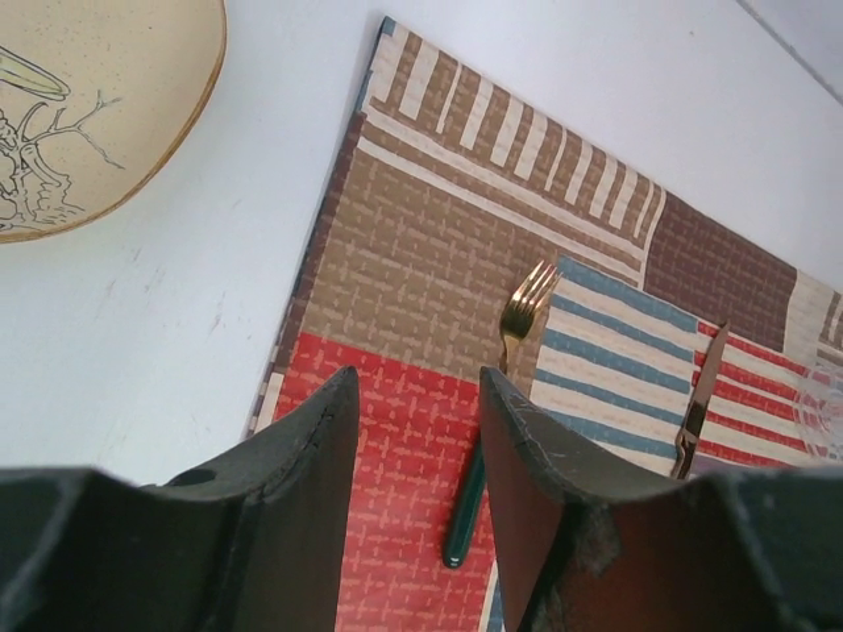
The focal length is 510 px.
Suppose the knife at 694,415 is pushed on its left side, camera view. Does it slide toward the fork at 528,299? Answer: no
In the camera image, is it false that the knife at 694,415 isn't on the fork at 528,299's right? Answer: yes
